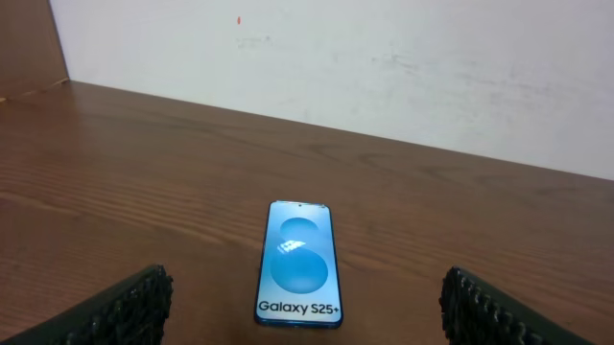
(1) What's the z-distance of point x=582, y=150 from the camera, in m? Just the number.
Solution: 0.587
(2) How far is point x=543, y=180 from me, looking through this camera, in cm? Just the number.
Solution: 56.1
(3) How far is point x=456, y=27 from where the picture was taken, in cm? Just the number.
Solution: 50.4
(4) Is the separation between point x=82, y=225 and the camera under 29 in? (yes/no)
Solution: yes
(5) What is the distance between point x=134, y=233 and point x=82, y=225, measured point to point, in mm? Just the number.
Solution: 53
